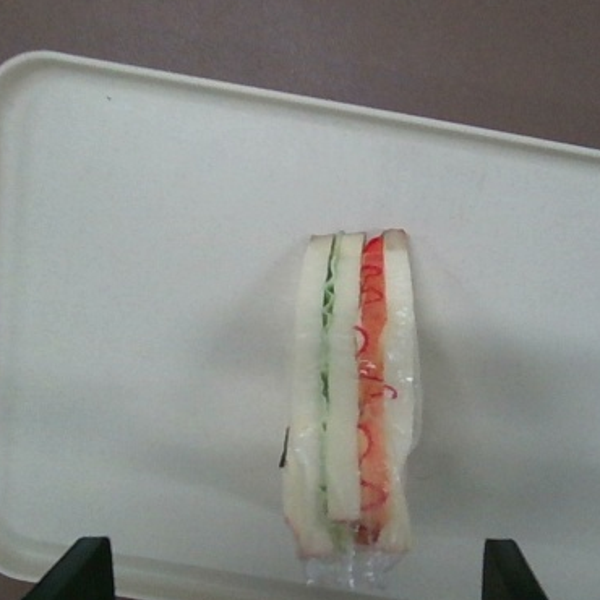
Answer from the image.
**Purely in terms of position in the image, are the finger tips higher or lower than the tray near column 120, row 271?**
lower

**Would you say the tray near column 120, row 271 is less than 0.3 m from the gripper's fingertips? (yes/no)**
yes

